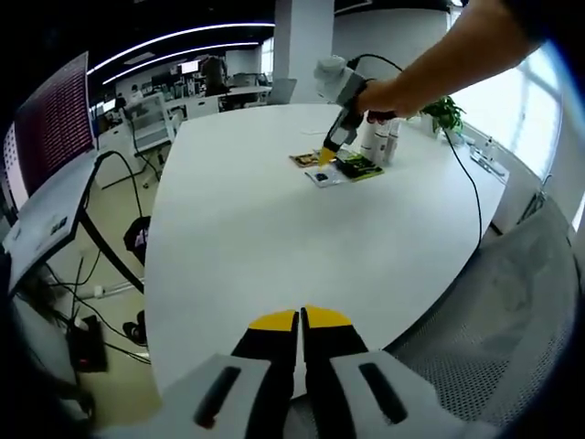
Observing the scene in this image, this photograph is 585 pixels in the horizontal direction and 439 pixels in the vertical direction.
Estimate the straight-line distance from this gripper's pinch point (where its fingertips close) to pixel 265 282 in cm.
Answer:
10.1

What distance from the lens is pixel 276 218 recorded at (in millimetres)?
297

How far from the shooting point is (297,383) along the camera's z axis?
13.3 centimetres

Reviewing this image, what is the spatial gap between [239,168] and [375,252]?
0.33 meters

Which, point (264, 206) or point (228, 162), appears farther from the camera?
point (228, 162)

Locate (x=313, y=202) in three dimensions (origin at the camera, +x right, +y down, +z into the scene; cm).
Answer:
(2.9, -2.9, 32.9)

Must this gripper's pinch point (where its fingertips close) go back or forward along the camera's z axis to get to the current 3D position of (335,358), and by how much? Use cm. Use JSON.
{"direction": "back", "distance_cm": 6.7}

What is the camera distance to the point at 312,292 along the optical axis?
8.26 inches

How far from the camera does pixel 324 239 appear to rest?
0.27 metres

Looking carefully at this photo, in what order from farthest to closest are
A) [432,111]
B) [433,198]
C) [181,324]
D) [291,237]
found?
[432,111], [433,198], [291,237], [181,324]

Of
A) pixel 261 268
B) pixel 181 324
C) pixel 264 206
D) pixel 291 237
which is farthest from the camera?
pixel 264 206

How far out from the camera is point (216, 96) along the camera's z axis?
179.4 cm

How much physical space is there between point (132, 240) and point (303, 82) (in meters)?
2.96

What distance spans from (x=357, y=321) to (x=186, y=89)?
137.34 inches

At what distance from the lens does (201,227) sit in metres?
0.28

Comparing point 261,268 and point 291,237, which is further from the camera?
point 291,237

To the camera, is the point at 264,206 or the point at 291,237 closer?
the point at 291,237

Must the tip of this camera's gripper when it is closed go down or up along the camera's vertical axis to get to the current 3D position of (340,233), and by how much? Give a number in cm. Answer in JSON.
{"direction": "up", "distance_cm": 3.0}

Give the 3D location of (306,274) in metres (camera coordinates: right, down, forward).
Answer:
(0.013, 0.066, 0.227)

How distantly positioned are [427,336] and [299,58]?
10.520 feet

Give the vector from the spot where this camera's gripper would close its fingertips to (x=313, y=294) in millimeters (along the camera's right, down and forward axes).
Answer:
(23, 35, 83)

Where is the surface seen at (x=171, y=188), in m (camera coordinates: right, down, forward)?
(-0.271, -0.067, 0.352)

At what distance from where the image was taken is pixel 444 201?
361mm

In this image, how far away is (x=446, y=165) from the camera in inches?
21.21

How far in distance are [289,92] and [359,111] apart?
2038 mm

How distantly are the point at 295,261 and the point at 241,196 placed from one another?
165 millimetres

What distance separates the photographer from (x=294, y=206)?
0.32m
